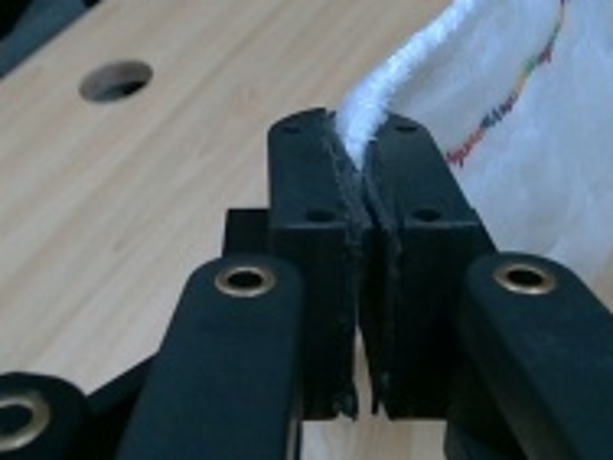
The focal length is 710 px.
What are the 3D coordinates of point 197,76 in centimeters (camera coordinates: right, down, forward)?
(-7.0, -9.9, 45.0)

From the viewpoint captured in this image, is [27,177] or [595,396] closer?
[595,396]

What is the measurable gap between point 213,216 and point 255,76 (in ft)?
0.406

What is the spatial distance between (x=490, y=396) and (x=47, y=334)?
0.918 feet

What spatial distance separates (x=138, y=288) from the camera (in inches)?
13.01

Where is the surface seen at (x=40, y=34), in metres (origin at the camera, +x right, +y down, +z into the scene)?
(-0.684, -0.503, 1.779)

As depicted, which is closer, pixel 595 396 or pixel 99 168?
pixel 595 396

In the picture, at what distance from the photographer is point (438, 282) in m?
0.084

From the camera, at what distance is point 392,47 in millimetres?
445

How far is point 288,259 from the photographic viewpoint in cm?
8.6

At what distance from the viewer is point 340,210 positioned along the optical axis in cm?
8.9

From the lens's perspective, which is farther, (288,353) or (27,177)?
(27,177)

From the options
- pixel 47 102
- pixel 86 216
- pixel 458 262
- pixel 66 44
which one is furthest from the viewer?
pixel 66 44

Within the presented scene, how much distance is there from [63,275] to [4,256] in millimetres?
40

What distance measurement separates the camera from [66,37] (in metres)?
0.510

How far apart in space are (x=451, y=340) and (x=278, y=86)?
1.186 ft

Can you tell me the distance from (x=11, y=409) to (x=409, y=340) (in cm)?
4.5

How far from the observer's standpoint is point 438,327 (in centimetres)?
8.5

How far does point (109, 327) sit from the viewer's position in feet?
1.037

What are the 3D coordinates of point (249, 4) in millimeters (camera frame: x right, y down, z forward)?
(-42, -165, 508)

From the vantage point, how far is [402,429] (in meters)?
0.265

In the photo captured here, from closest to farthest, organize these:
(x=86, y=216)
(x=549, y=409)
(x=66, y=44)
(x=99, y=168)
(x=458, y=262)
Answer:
(x=549, y=409) → (x=458, y=262) → (x=86, y=216) → (x=99, y=168) → (x=66, y=44)

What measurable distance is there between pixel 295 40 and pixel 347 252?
40.1cm
